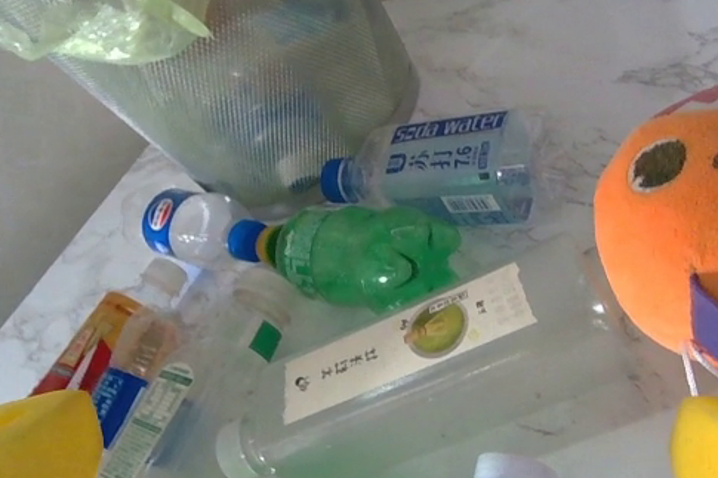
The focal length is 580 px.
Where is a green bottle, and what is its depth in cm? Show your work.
Position in the image: (354, 255)
Edge pixels: (343, 306), (345, 208)
Size in the image = sqrt((345 - 343)^2 + (306 - 208)^2) = 98 px
True size: about 5.6 cm
Depth = focal length * true size / size in the image = 580 * 5.6 / 98 = 33.1 cm
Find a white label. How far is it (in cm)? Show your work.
Position in the image: (486, 310)
Edge pixels: (284, 398), (523, 292)
Size in the image = sqrt((523 - 284)^2 + (398 - 292)^2) = 261 px
True size: about 12.0 cm
Depth = focal length * true size / size in the image = 580 * 12.0 / 261 = 26.7 cm
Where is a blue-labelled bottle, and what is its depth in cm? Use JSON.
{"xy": [468, 169], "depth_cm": 31.9}
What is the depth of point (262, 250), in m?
0.40
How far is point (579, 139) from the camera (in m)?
0.37
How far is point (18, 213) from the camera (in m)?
0.66
